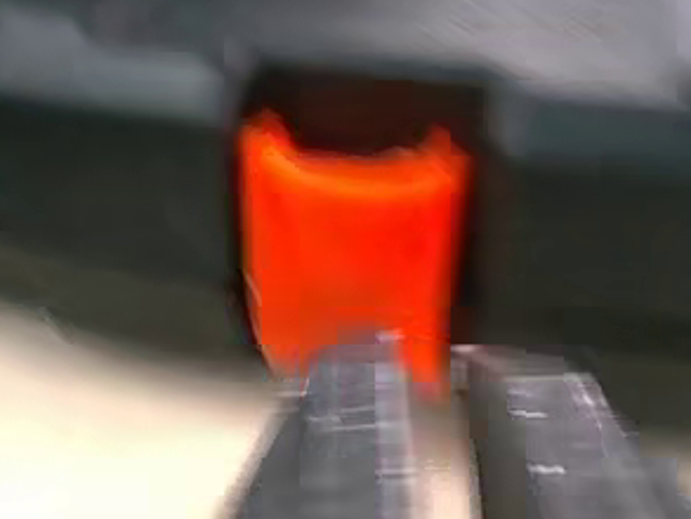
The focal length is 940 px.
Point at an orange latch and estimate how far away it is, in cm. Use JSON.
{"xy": [352, 237], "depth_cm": 12.7}
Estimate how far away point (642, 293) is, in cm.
13.0
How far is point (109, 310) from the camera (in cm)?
16.4
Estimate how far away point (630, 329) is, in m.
0.134
